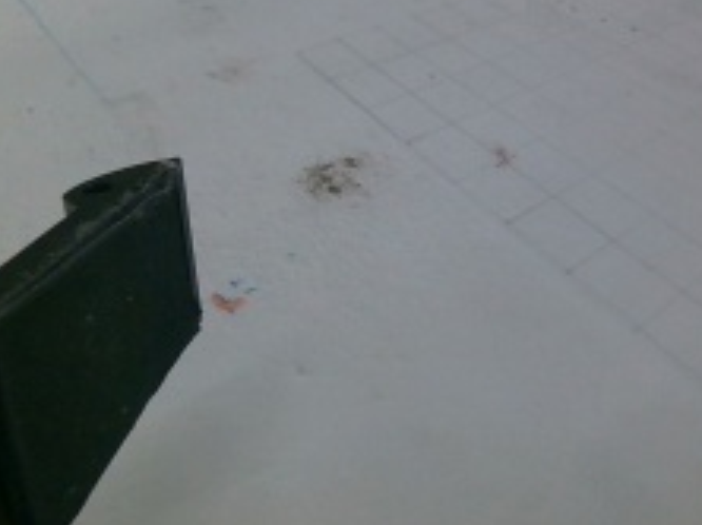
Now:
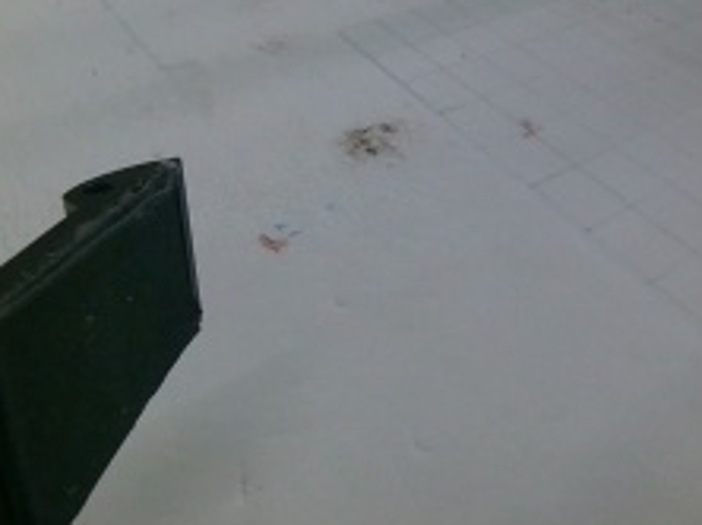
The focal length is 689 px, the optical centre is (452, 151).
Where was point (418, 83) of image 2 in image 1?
[384, 110]
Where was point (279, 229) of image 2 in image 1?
[234, 286]
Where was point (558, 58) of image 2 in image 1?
[531, 76]
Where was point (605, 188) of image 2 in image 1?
[586, 221]
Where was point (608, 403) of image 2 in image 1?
[598, 474]
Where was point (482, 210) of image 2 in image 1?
[455, 253]
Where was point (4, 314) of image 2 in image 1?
on the gripper
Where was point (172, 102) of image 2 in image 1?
[116, 142]
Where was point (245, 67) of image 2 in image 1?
[196, 98]
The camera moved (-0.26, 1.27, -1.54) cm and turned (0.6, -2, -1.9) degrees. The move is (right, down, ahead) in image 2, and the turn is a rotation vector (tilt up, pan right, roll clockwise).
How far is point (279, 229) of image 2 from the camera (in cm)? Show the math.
Same point in image 1: (234, 286)
Lens distortion: small
Without the rotation = (234, 286) rotated by (-0.6, 2, 1.9) degrees = (255, 285)
Disparity in y = 285 − 229 = 56 px
Pixels from centre = 285 − 151 = 134 px
Depth = (focal length × move down − pixels from centre × move ahead) / disparity = (689 × 1.27 − 134 × (-1.54)) / 56 = (875.03 − (-206.36)) / 56 = 1081.39 / 56 = 19.3 cm
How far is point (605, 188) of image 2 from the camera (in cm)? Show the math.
Same point in image 1: (586, 221)
Lens distortion: small
Without the rotation = (586, 221) rotated by (-0.6, 2, 1.9) degrees = (609, 234)
Disparity in y = 234 − 188 = 46 px
Pixels from centre = 234 − 151 = 83 px
Depth = (focal length × move down − pixels from centre × move ahead) / disparity = (689 × 1.27 − 83 × (-1.54)) / 46 = (875.03 − (-127.82)) / 46 = 1002.85 / 46 = 21.8 cm
